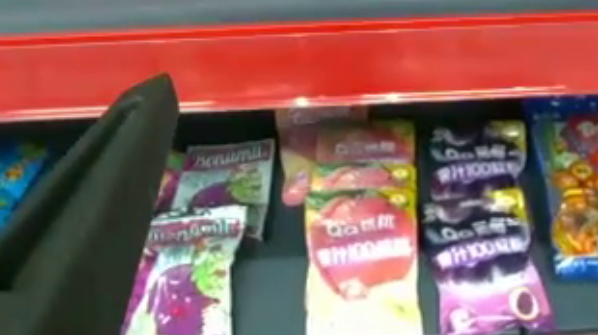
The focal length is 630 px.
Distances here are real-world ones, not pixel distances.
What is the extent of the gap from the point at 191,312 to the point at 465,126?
36.3 centimetres

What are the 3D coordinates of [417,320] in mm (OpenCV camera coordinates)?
(116, 148, 607)

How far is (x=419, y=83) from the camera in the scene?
0.941 feet

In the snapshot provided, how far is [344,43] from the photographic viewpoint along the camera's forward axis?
28.1cm

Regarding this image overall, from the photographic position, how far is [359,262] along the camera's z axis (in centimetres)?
62.9

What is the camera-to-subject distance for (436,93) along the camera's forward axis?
0.945 feet

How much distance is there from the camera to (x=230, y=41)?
28.4 centimetres

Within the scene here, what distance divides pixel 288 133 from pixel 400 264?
22.0 cm

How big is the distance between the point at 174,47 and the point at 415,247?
40.6 centimetres

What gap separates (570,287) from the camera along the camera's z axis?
60.9 cm

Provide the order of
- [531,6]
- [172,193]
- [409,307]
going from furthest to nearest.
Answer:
[172,193] > [409,307] > [531,6]

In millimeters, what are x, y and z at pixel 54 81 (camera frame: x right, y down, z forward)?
(-109, -39, 299)

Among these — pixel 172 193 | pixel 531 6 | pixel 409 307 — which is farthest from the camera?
pixel 172 193

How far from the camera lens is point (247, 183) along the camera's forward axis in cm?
71.8

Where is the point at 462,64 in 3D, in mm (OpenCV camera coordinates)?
(76, -47, 281)

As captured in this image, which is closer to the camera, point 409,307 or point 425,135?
point 409,307

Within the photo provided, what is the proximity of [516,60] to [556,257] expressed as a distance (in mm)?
389

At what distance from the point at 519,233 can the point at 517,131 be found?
0.424ft

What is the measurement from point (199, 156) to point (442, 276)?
1.037 ft

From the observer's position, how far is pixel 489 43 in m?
0.276

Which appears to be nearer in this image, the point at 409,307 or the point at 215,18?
the point at 215,18

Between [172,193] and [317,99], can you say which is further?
[172,193]

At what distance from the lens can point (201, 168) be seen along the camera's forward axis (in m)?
0.747
